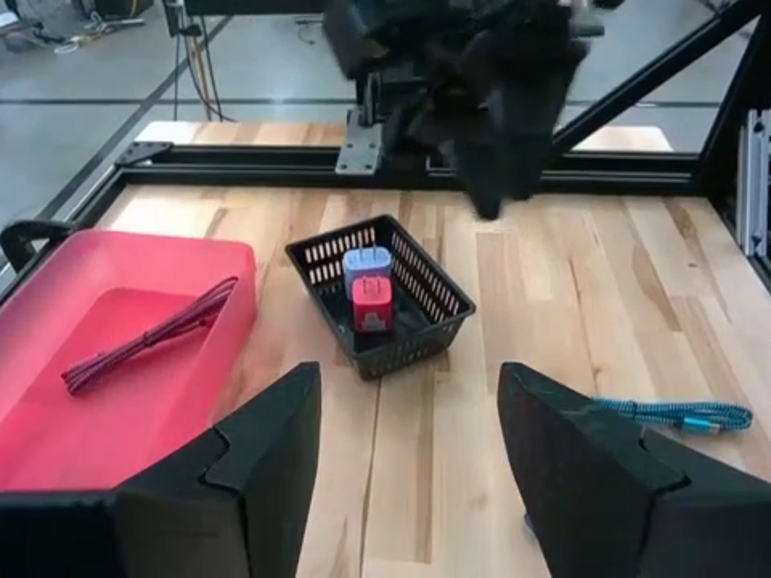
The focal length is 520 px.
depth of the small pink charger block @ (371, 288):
18.1 in
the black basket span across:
4.4 in
